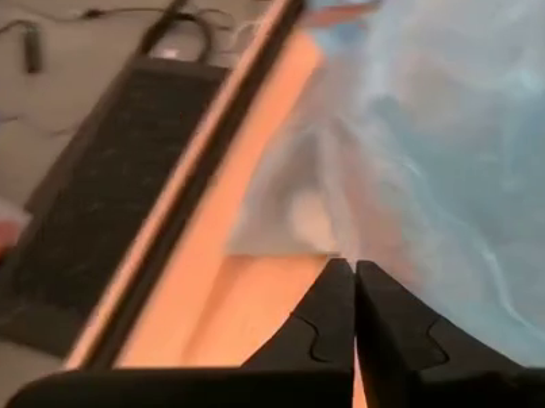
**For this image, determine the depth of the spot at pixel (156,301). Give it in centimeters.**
43.5 centimeters.

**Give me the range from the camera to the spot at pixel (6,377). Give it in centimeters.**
124.8 centimeters.

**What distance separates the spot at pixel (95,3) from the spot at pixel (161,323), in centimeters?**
199.2 centimeters.

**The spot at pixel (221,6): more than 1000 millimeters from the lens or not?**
Yes.

